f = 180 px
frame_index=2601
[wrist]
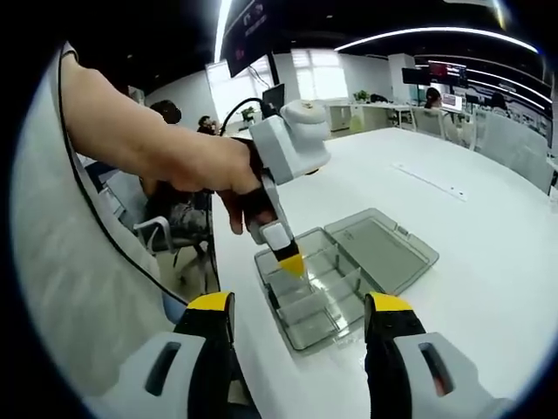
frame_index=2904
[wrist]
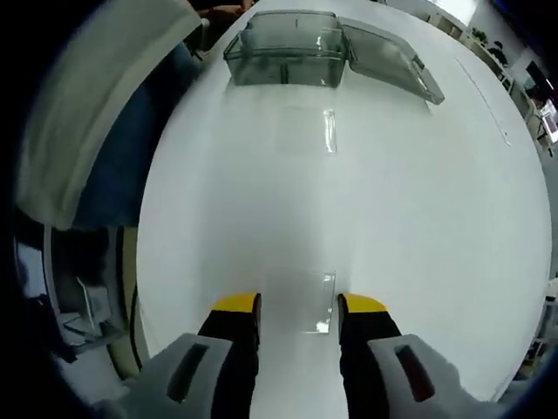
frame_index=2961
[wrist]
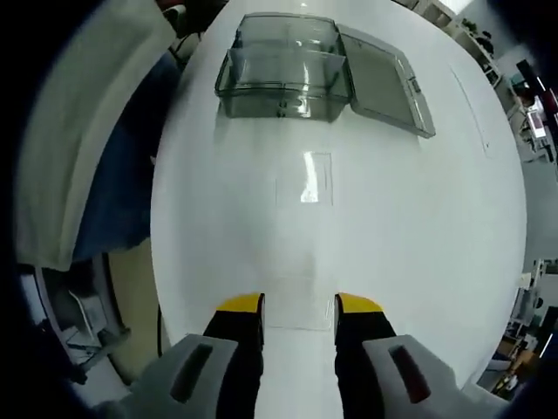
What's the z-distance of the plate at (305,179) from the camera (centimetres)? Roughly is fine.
16
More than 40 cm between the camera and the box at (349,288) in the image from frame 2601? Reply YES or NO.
NO
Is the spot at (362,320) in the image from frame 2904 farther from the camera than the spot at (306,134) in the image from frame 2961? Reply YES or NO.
NO
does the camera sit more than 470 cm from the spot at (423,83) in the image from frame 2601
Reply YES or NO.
NO
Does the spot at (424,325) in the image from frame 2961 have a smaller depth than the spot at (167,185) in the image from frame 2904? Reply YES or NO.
NO
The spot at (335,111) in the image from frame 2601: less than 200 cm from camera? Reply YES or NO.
NO
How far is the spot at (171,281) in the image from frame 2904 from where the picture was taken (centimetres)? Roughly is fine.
12
